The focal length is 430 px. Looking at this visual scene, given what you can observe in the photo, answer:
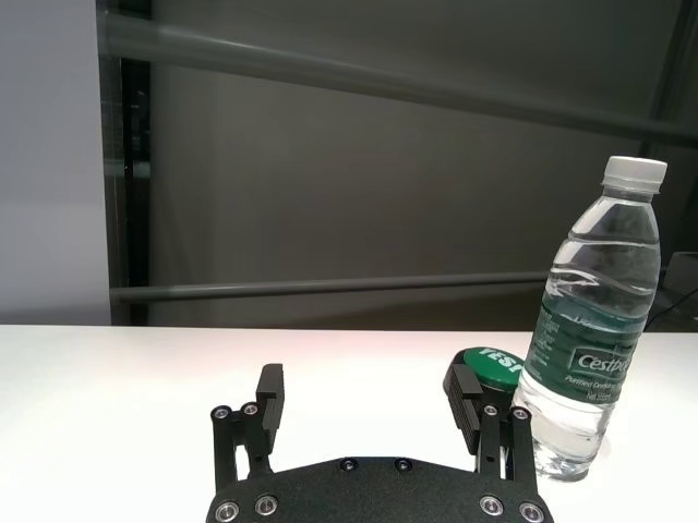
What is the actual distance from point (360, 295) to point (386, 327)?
0.381 ft

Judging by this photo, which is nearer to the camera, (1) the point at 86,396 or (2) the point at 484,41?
(1) the point at 86,396

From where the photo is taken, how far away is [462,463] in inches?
11.81

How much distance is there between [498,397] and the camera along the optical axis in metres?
0.340

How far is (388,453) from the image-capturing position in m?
0.302

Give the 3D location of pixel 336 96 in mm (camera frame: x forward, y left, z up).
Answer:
(794, 17, 306)

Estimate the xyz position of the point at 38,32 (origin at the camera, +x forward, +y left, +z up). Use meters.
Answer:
(0.373, 0.270, 0.202)

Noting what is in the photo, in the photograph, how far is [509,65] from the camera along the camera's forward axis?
35.00 inches

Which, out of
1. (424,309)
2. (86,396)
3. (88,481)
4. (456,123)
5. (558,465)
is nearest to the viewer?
(88,481)

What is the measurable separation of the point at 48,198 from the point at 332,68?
38.4cm

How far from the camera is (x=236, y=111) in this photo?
29.18 inches

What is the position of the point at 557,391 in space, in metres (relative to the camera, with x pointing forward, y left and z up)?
(0.278, -0.139, -0.086)

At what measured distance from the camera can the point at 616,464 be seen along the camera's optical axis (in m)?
0.319

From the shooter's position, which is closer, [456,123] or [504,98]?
[504,98]

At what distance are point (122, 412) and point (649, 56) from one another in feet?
4.227

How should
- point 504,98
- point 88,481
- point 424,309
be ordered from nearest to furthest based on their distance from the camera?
point 88,481 → point 504,98 → point 424,309

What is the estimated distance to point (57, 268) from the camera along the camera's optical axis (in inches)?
17.65

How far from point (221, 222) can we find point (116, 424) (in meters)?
0.540

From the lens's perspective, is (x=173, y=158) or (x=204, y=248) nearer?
(x=173, y=158)

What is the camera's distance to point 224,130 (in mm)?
745

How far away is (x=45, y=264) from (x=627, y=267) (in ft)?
1.698

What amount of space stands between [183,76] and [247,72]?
0.665 feet

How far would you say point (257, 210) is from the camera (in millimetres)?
813
